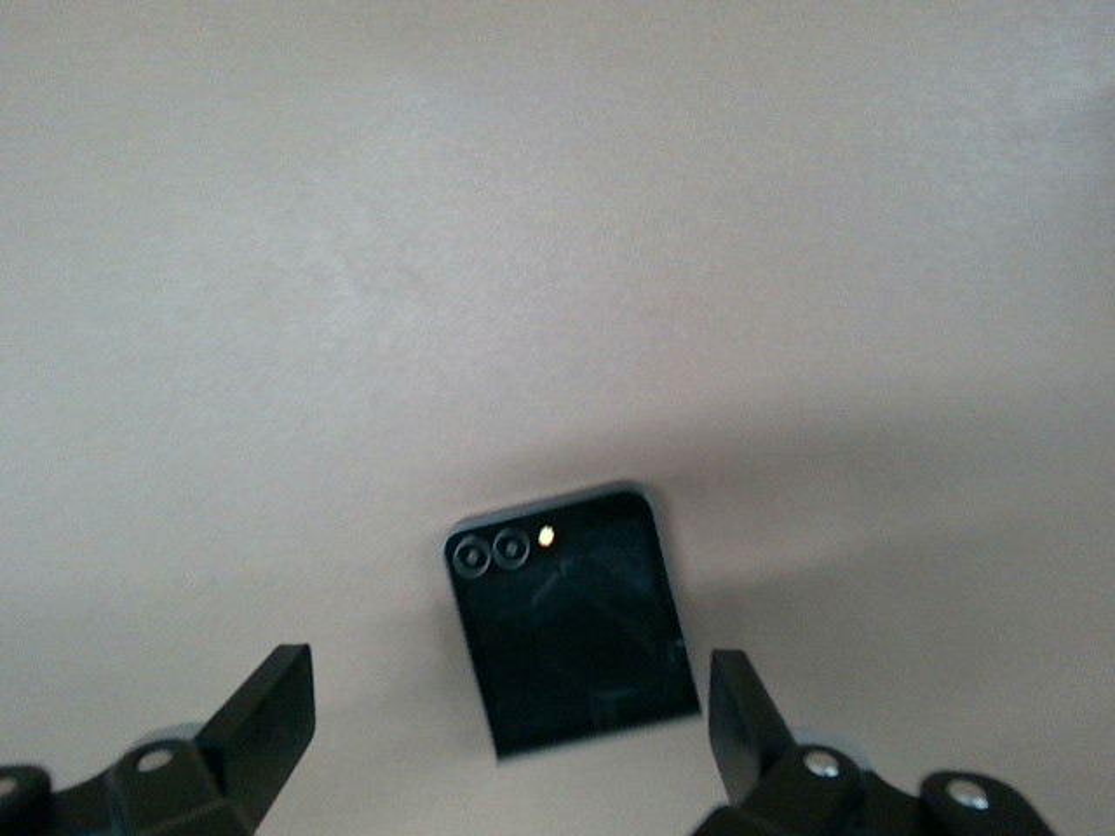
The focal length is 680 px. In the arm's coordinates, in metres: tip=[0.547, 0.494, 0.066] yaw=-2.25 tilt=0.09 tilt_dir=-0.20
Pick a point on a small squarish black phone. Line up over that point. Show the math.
Small squarish black phone: at (572, 619)
Spot straight below the gripper: (537, 585)
Gap right in the image ≈ 0.012 m
Gap up in the image ≈ -0.011 m
Image right, in the arm's axes = (cos(yaw), sin(yaw)) = (cos(-2.25), sin(-2.25)) = (-0.628, -0.778)
Image up, in the arm's axes = (-sin(yaw), cos(yaw)) = (0.778, -0.628)
Move = gap right × image right + gap up × image up = 0.012 × (-0.628, -0.778) + (-0.011) × (0.778, -0.628) = (-0.016, -0.002) m
New position = tip + move = (0.547, 0.494) + (-0.016, -0.002) = (0.531, 0.492) m
Distance to move = √((-0.016)² + (-0.002)²) = 0.016 m
Lined up already (within 0.02 m)? 0.016 < 0.02, so yes
